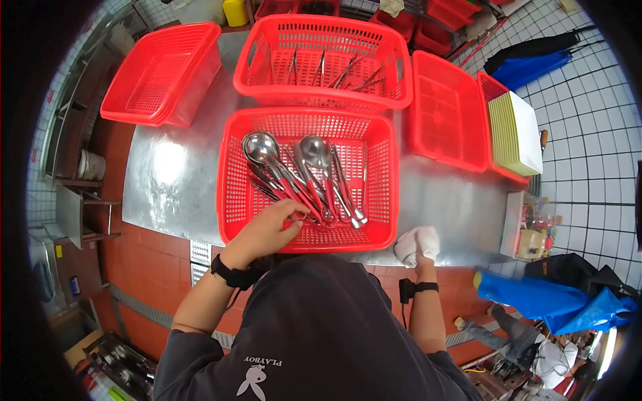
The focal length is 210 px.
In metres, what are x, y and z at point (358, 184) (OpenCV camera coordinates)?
(0.059, -0.067, 0.602)

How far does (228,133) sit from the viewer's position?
418mm

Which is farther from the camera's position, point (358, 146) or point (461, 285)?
point (461, 285)

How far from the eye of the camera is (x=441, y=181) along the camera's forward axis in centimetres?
66.8

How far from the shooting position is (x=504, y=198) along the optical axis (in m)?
0.724

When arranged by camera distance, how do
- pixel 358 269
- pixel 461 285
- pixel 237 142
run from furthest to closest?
pixel 461 285 > pixel 237 142 > pixel 358 269

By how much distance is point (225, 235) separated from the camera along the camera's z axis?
16.46 inches

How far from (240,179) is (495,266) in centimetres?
134.6

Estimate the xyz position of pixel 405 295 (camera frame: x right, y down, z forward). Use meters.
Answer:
(0.177, 0.234, 0.488)

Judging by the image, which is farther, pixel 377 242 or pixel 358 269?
pixel 377 242

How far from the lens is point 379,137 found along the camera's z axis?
20.80 inches

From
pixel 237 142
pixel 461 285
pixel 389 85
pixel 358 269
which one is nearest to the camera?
pixel 358 269

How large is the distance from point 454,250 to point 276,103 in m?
0.782

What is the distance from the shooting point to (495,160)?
595 mm

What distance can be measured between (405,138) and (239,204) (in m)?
0.552

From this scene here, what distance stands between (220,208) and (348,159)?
0.376 meters

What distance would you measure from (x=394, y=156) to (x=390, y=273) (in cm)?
131.6

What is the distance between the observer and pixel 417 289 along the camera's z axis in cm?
48.5

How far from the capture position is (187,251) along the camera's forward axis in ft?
4.053

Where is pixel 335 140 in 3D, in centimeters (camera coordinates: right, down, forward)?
(-1.1, -19.2, 57.0)

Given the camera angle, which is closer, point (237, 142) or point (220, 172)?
point (220, 172)

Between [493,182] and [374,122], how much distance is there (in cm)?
64.0

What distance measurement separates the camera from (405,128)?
63.3 centimetres
